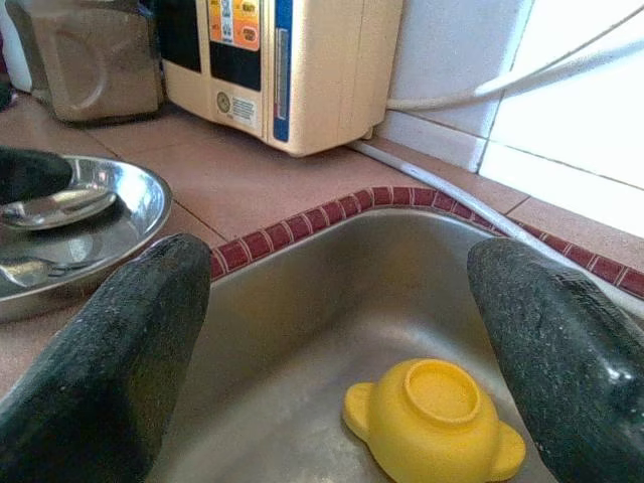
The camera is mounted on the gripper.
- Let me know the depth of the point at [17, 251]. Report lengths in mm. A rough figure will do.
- 245 millimetres.
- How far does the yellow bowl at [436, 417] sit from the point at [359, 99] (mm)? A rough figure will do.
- Best guess: 275 millimetres.
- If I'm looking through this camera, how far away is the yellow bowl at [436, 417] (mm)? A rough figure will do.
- The yellow bowl at [436, 417] sits about 283 millimetres away.
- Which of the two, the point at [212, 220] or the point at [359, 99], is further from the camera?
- That would be the point at [359, 99].
